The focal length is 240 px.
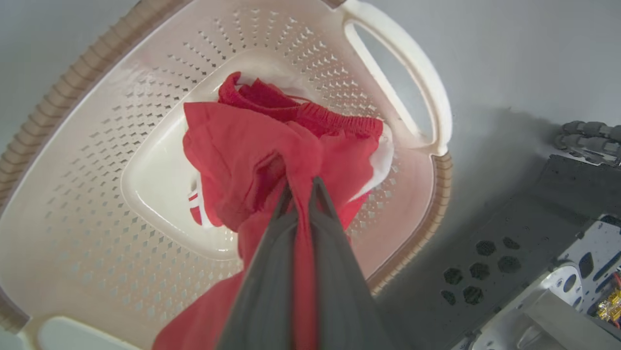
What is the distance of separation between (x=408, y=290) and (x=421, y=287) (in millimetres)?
24

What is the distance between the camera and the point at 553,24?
1.080 feet

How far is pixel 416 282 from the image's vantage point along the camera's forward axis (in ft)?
1.416

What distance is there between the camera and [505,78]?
34.7 cm

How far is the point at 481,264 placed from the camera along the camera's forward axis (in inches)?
15.20

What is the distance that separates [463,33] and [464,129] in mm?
136

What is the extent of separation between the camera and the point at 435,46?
31.1cm

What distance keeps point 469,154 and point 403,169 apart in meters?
0.232

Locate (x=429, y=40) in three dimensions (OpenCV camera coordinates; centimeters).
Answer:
(15.8, -16.7, 30.7)

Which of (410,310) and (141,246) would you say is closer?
(141,246)

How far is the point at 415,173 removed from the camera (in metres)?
0.217

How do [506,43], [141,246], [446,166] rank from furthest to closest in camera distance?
[506,43] > [141,246] > [446,166]

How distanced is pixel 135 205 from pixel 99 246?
0.067m

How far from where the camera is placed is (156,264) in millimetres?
253

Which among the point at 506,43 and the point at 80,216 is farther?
the point at 506,43

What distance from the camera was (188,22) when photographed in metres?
0.141

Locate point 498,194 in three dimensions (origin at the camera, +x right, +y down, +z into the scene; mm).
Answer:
(348, 49, 427)
